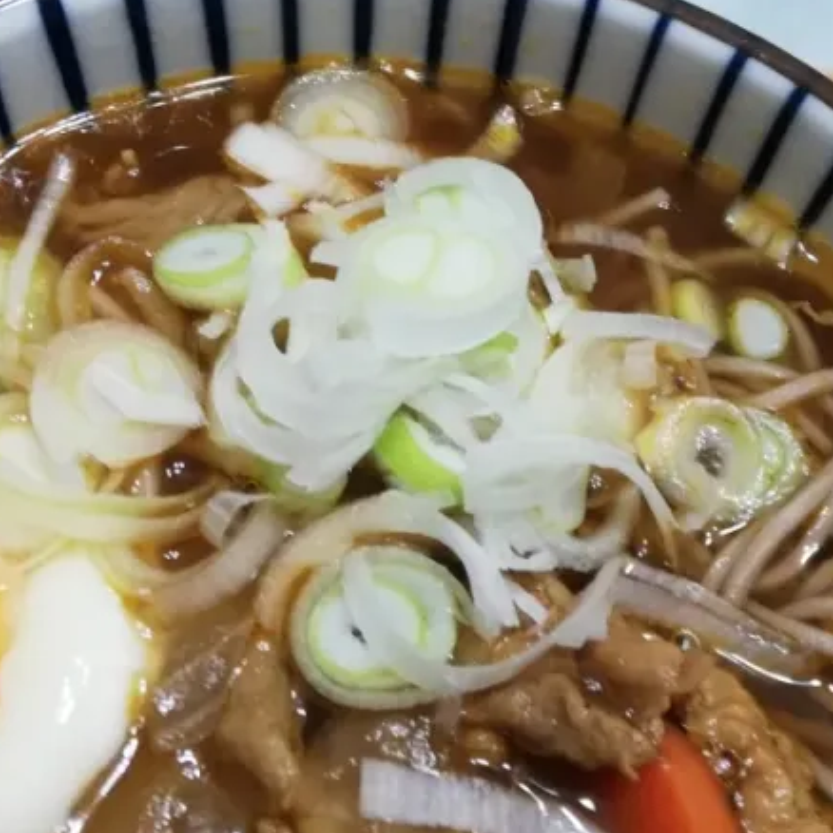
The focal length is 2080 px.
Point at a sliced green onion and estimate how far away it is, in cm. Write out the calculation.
Pixel: (402, 611)
Edge pixels: (301, 672), (451, 575)
Size in the image = √((451 − 301)² + (672 − 575)²) = 179 px
True size ≈ 2.0 cm
Depth = focal length × true size ÷ size in the image = 2080 × 2.0 ÷ 179 = 23.2 cm
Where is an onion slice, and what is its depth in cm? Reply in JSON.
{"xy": [495, 820], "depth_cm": 22.7}
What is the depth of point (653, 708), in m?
0.227
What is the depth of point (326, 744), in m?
0.228
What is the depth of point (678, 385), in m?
0.254
